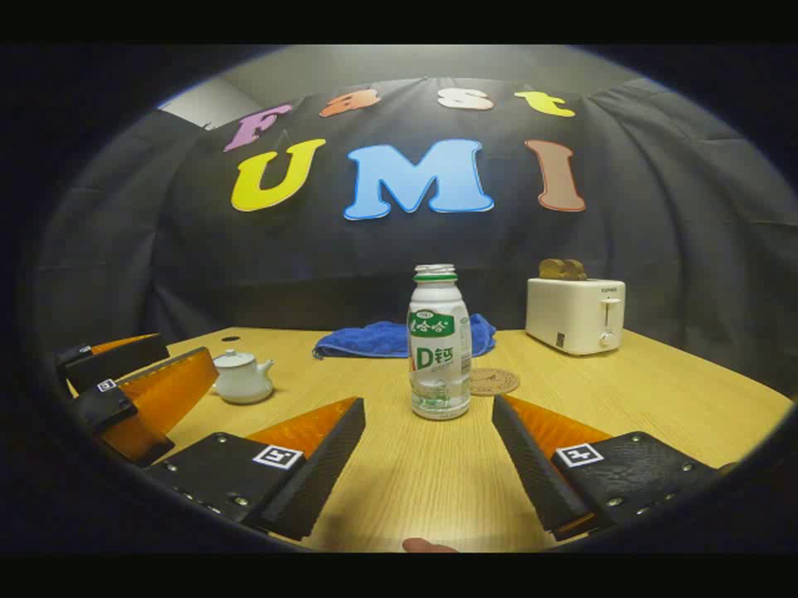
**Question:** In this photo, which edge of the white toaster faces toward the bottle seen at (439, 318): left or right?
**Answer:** left

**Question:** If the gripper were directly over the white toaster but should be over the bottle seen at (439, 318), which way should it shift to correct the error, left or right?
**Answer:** left

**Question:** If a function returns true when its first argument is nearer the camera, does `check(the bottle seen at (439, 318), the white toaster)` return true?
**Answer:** yes

